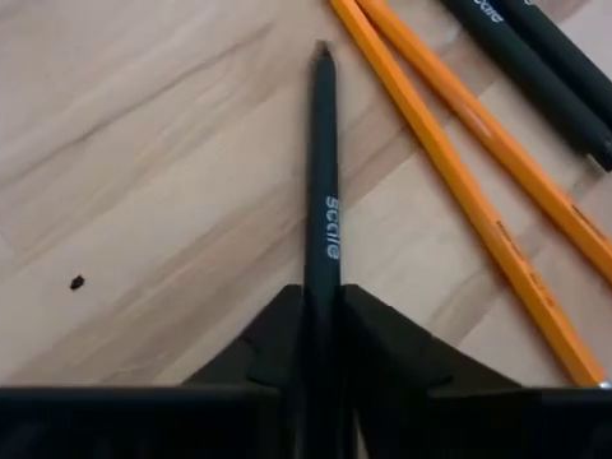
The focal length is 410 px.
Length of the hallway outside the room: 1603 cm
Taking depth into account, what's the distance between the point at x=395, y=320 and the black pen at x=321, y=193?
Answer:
3.1 centimetres
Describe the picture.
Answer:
A dark gripper is at a black pen with white lettering on a light wooden surface, with two orange pencils and more black pens to the right.
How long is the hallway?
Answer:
The hallway is 1603 cm long.
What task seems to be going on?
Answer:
Picking up a pen
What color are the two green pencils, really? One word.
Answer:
Orange
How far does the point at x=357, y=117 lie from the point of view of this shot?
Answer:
9.9 centimetres
